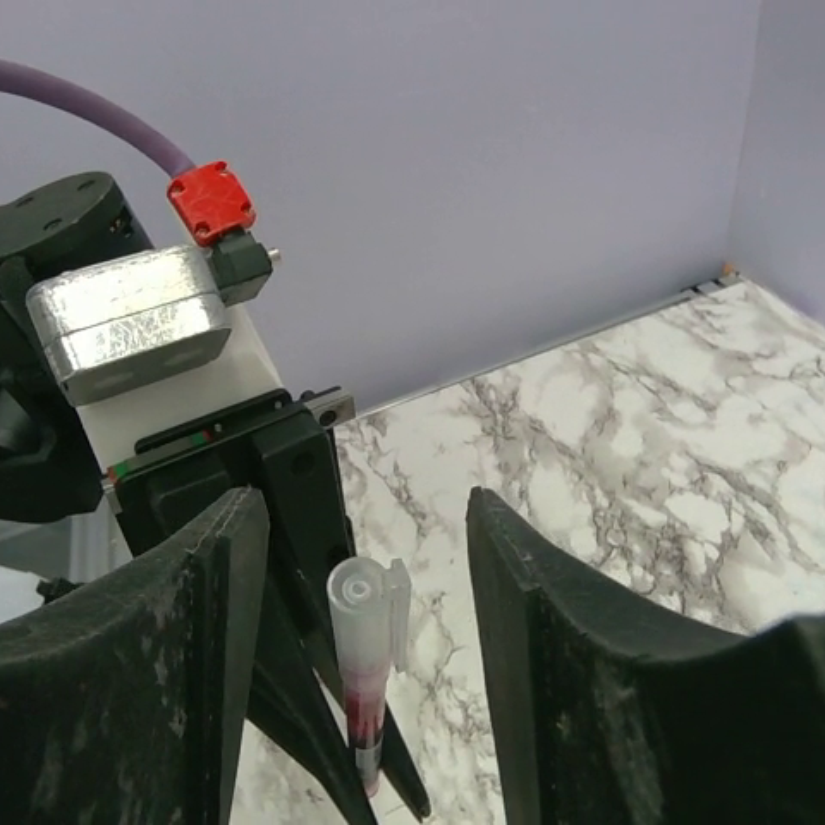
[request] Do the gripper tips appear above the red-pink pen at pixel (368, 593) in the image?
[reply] Yes.
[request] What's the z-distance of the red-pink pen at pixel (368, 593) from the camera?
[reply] 12.1 cm from the camera.
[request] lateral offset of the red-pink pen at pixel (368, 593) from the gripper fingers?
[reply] Just about 0.2 cm to the right.
